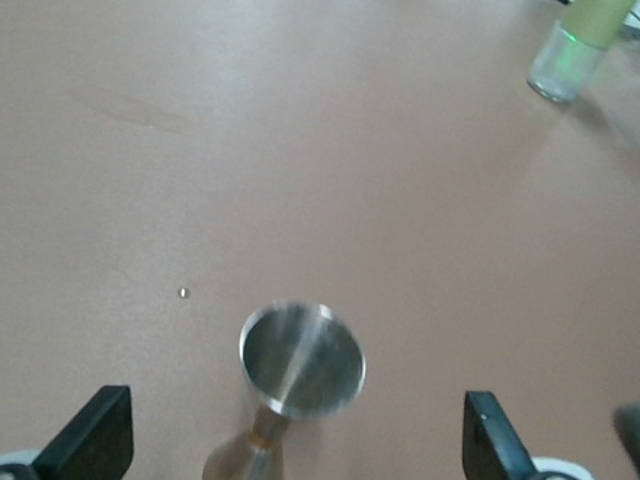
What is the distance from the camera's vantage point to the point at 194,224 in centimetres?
40.5

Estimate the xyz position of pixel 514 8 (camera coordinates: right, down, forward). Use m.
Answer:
(0.351, -0.420, 0.984)

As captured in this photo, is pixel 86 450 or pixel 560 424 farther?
pixel 560 424

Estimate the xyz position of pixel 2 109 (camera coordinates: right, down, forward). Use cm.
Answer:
(-24.4, -10.0, 43.0)

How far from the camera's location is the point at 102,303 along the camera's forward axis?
34.2 centimetres

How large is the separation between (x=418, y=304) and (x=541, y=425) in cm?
11.3

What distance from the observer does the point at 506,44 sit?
2.765 feet

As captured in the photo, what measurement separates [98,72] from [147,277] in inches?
9.31

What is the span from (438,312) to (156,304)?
199mm

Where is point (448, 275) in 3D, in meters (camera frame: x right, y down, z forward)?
(0.102, 0.028, 0.445)

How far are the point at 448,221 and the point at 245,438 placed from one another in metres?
0.278

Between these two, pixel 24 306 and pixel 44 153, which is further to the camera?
pixel 44 153

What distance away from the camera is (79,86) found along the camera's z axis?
0.476m

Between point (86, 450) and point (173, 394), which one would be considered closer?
point (86, 450)

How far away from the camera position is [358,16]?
0.751 meters

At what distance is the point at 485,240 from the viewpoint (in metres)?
0.489

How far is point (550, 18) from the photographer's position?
1.004 m

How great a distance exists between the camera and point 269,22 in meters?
0.663

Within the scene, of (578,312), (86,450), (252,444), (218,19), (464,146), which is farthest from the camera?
(218,19)

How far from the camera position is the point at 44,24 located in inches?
20.68

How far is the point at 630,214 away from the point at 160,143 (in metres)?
0.482

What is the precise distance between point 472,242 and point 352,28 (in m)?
0.374

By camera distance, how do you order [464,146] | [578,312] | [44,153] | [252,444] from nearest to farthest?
[252,444]
[44,153]
[578,312]
[464,146]
